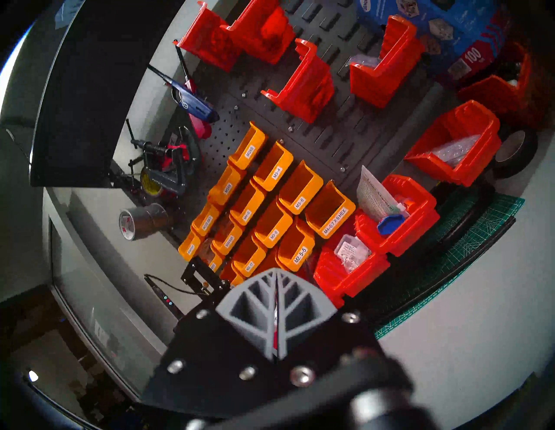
the surface at 233,236 camera distance: 19.7 in
the surface at 244,134 camera distance: 20.5 in
the surface at 113,322 camera distance: 37.9 in
the surface at 345,221 camera distance: 17.0 in
